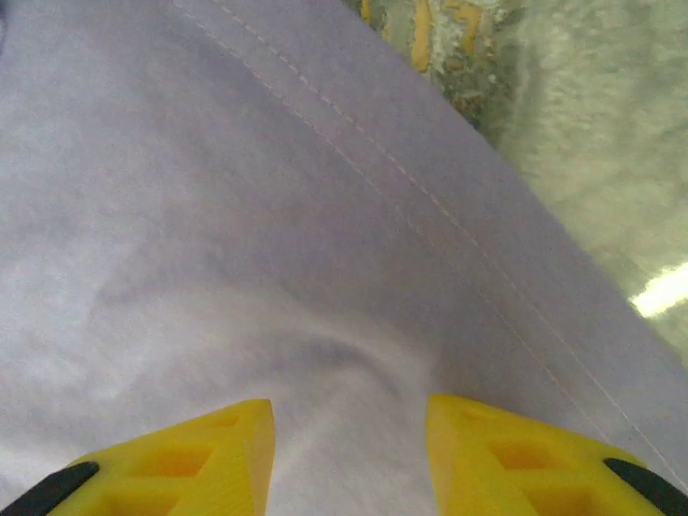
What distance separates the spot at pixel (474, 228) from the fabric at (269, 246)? About 1.8 in
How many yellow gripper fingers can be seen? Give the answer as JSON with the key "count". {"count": 2}
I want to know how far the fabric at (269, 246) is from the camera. About 3.9 in
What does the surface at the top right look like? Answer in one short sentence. It is a shiny, greyish-green surface with a bright reflection and a worn, yellowish patch.
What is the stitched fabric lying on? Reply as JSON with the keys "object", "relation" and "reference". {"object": "stitched fabric", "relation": "on", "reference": "shiny surface"}
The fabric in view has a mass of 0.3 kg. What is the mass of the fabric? 0.3 kg
